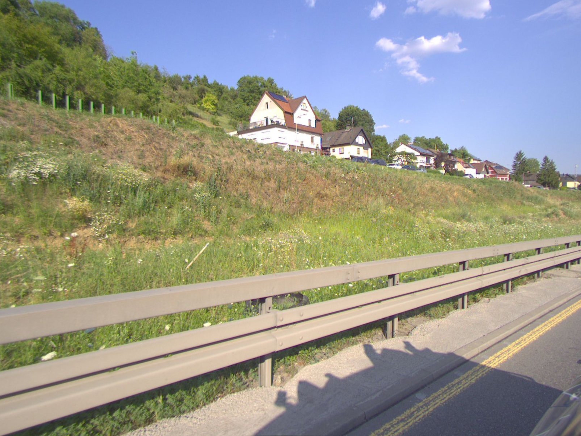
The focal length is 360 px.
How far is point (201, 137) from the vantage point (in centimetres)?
1956

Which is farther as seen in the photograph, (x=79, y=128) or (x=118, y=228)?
(x=79, y=128)

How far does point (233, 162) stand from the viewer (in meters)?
18.9

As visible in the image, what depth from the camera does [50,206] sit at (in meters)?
8.99

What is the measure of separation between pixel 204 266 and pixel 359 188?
65.8 ft

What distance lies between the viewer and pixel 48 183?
9945mm

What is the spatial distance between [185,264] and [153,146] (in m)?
9.44

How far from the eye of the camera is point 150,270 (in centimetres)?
587

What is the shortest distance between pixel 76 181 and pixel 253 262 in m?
6.13

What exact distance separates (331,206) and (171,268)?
45.0ft

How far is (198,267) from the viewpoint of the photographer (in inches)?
269

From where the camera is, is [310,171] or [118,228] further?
[310,171]

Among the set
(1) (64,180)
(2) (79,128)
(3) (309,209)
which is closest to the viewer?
(1) (64,180)

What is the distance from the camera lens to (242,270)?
7901 millimetres

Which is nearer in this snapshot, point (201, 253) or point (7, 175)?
point (201, 253)

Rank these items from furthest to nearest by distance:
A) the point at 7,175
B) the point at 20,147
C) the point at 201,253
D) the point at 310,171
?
the point at 310,171
the point at 20,147
the point at 7,175
the point at 201,253

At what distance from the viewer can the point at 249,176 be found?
60.5 feet

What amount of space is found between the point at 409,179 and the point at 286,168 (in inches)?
759

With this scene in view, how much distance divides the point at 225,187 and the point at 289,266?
31.3ft

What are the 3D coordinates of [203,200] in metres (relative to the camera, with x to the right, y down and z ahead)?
(-3.15, -0.63, 13.05)

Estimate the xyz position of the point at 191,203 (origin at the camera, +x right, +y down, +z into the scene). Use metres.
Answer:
(-3.60, -0.51, 13.12)

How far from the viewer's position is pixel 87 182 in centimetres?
986

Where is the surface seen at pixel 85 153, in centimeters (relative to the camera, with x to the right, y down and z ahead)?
(-640, -194, 1111)
